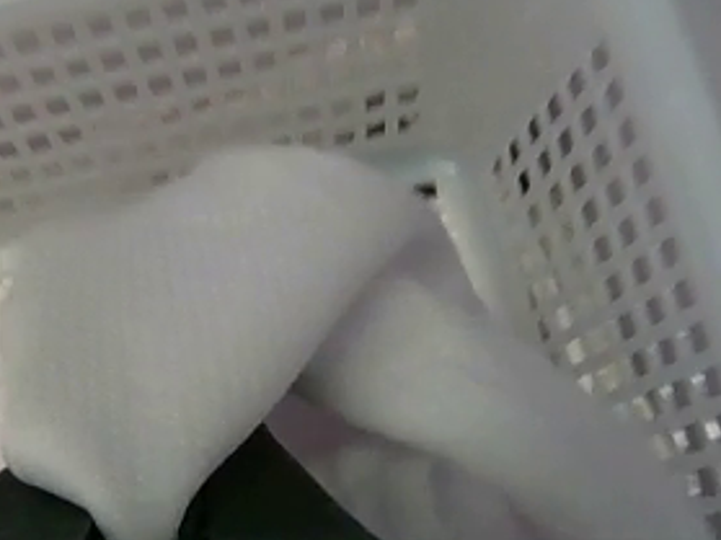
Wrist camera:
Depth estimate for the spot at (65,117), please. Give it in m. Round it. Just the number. 0.29
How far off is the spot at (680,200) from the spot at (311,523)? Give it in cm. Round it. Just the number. 18
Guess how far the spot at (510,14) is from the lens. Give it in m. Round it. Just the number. 0.28
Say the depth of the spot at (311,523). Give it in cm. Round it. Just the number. 8
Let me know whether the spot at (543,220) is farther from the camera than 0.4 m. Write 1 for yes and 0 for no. 0
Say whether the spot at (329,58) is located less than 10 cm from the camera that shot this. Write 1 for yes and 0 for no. 0
